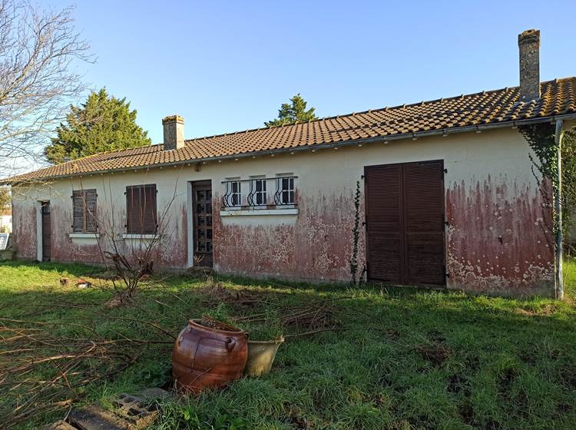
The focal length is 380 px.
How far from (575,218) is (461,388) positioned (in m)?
12.2

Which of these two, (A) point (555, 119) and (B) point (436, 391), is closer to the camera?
(B) point (436, 391)

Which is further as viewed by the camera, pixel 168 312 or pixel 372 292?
pixel 372 292

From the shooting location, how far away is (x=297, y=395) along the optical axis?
10.8ft

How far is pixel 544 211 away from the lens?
6.70 m

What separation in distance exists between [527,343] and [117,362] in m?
4.75

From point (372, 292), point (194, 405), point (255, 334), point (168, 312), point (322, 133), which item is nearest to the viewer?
point (194, 405)

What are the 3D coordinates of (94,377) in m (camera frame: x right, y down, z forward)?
(-1.93, 1.62, 3.80)

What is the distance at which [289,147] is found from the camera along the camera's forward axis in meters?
8.95

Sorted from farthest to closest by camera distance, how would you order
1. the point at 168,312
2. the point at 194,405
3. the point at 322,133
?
the point at 322,133, the point at 168,312, the point at 194,405

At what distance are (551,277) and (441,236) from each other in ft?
6.31

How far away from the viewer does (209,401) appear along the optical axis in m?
3.20

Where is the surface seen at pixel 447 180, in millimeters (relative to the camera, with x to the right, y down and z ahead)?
(3146, -675, 7531)

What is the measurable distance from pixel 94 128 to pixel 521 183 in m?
28.9

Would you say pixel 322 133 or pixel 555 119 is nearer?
pixel 555 119

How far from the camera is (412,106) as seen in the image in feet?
35.1

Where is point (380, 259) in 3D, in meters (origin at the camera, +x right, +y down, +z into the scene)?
(1.98, 0.95, 8.17)

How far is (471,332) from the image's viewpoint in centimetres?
501

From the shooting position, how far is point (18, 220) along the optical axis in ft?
50.4

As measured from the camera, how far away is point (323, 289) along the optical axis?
323 inches

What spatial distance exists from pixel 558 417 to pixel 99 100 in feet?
113

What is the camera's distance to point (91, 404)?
126 inches

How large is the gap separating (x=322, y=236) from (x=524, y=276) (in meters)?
4.05
